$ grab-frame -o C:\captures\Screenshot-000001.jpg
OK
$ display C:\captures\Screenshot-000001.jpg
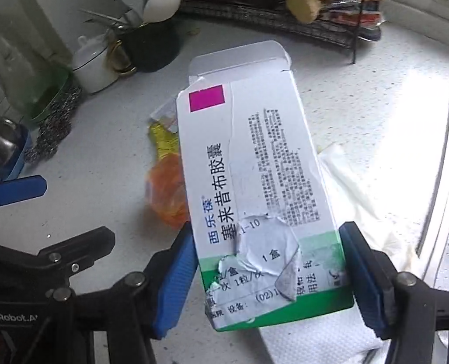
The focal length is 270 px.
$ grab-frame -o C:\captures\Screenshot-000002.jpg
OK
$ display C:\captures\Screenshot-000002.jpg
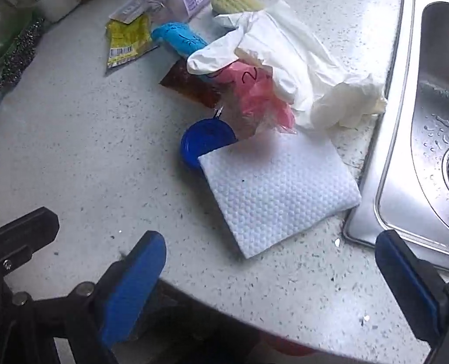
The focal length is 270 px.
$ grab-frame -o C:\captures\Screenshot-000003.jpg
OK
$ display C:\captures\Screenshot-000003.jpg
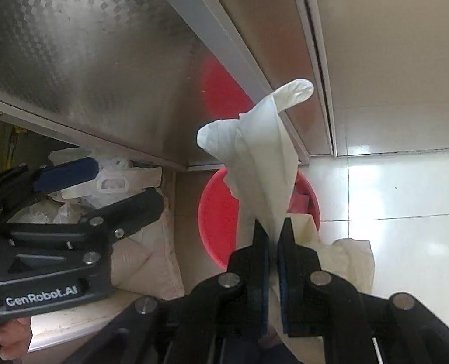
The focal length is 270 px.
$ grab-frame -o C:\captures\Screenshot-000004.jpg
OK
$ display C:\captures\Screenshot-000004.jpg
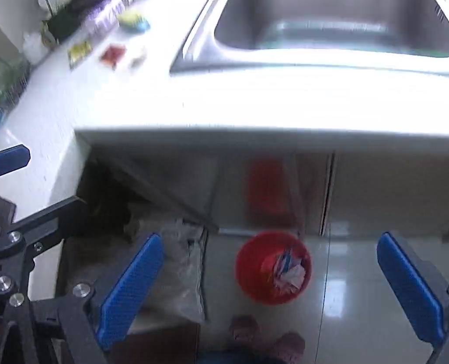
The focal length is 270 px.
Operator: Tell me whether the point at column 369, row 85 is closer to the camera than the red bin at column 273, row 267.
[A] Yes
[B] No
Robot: A
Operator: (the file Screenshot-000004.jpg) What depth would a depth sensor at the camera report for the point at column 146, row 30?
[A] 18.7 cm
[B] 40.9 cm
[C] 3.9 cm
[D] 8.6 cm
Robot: B
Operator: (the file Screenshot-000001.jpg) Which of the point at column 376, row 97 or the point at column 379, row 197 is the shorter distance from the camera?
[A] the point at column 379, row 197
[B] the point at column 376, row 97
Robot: A
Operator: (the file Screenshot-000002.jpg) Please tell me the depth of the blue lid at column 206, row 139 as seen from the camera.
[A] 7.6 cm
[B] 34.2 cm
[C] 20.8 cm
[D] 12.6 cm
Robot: C
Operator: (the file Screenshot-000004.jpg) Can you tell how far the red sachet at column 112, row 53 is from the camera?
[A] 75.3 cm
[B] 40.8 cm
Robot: B
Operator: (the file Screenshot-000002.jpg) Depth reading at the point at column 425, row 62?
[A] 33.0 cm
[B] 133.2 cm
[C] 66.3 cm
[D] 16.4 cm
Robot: A
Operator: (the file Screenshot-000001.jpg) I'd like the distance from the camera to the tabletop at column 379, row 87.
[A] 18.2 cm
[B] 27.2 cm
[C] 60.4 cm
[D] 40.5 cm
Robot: B
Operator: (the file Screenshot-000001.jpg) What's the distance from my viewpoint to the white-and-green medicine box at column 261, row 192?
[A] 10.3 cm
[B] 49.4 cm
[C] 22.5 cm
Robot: A
